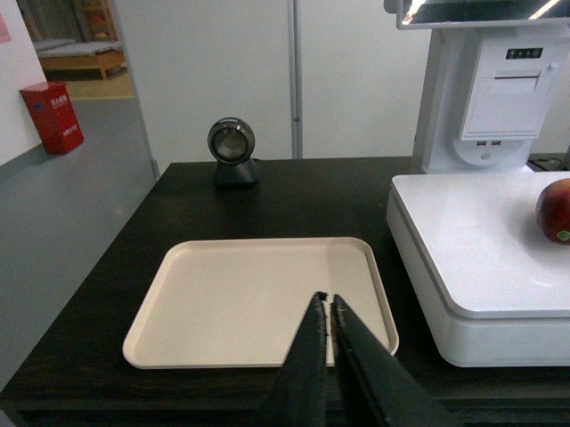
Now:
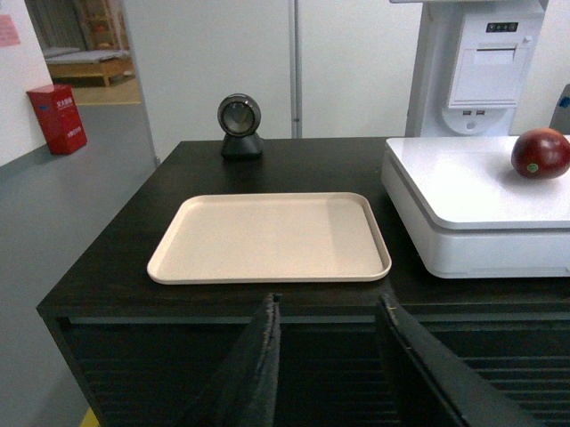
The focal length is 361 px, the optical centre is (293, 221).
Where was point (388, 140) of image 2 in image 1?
[394, 179]
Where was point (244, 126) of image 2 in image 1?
[237, 153]
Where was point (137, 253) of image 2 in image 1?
[115, 321]
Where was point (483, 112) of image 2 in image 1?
[499, 142]
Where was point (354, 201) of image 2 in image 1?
[357, 247]
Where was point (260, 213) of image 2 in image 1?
[253, 264]
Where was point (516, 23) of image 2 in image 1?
[540, 49]
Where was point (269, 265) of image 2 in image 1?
[261, 338]
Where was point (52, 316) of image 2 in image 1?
[14, 410]
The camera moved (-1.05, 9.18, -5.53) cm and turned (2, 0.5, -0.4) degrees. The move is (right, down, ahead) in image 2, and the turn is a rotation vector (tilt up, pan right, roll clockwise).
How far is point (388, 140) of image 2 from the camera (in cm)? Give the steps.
Match in image 1: (394, 179)
Lens distortion: small
With the camera's turn undone = (394, 179) rotated by (-2, -0.5, 0.4) degrees = (391, 193)
Parallax in y = 193 - 140 = 53 px
Pixels from centre = 193 - 221 = -28 px
Depth = (focal length · move down - pixels from centre · move ahead) / parallax = (361 · 9.18 - (-28) · (-5.53)) / 53 = (3313.98 - 154.84) / 53 = 3159.14 / 53 = 59.6 cm
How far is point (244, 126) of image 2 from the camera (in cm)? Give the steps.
Match in image 1: (237, 153)
Lens distortion: small
With the camera's turn undone = (237, 153) rotated by (-2, -0.5, 0.4) degrees = (235, 165)
Parallax in y = 165 - 126 = 39 px
Pixels from centre = 165 - 221 = -56 px
Depth = (focal length · move down - pixels from centre · move ahead) / parallax = (361 · 9.18 - (-56) · (-5.53)) / 39 = (3313.98 - 309.68) / 39 = 3004.3 / 39 = 77.0 cm
